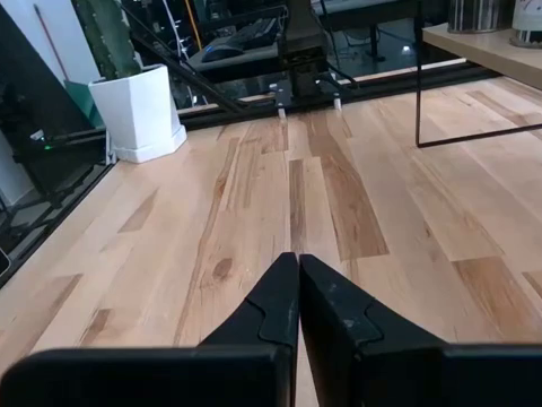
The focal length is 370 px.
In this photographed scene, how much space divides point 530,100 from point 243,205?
1.523 ft

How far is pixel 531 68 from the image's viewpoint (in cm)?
23.4

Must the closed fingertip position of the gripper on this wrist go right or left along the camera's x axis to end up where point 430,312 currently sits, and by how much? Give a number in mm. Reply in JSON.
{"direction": "right", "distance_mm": 103}

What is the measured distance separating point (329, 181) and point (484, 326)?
0.25m

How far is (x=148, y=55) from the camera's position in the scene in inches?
26.35

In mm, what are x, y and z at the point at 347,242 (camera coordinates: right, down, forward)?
(71, 36, 346)

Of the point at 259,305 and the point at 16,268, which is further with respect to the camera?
the point at 16,268

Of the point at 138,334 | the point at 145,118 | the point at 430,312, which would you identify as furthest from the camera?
the point at 145,118

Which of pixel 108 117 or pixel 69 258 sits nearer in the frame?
pixel 69 258

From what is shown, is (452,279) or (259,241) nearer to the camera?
(452,279)

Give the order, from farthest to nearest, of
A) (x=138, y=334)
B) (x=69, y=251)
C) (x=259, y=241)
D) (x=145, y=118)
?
1. (x=145, y=118)
2. (x=69, y=251)
3. (x=259, y=241)
4. (x=138, y=334)

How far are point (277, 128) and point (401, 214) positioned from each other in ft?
1.16

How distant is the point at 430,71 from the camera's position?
0.73 meters

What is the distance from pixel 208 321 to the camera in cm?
29.2

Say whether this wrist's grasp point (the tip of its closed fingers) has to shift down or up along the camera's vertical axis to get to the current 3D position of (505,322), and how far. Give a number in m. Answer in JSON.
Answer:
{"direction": "down", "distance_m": 0.059}

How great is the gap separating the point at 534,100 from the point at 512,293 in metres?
0.43

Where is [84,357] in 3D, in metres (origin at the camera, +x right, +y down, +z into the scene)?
(-0.018, 0.015, 0.035)

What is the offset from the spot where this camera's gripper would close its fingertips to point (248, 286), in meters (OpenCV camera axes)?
(-0.028, 0.053, 0.211)

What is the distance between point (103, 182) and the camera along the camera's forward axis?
600 mm

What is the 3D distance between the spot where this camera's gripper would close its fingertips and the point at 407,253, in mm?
235

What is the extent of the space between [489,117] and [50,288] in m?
0.60

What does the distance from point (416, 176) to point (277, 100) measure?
0.39m

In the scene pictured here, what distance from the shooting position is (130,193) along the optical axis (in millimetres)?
540

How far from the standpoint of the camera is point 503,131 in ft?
1.57

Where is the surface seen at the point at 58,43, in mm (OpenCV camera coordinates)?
(-1187, -891, 2019)

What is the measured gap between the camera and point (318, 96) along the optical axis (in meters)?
0.71

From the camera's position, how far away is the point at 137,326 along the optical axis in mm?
302
